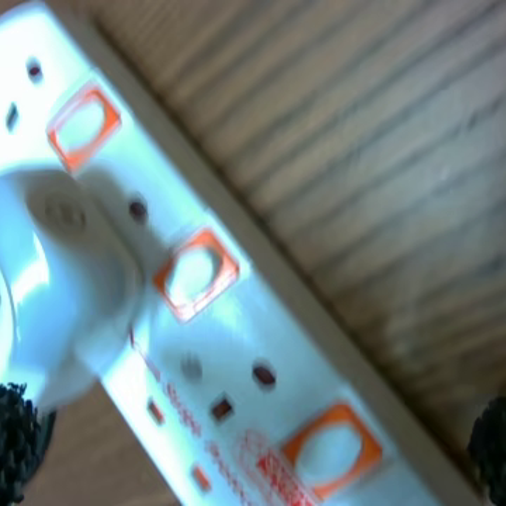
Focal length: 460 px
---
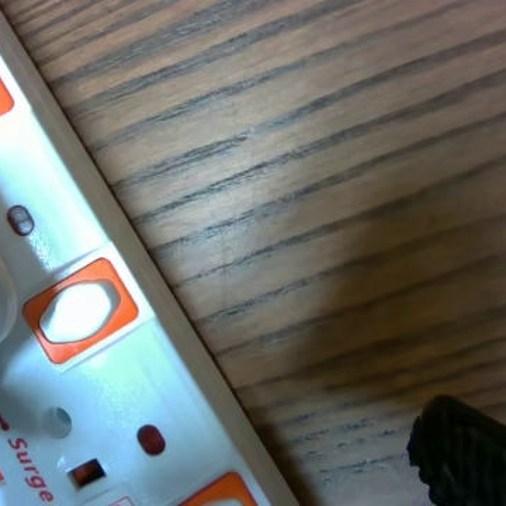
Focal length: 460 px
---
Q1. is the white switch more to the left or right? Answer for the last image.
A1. Left.

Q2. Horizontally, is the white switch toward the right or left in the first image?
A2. Right.

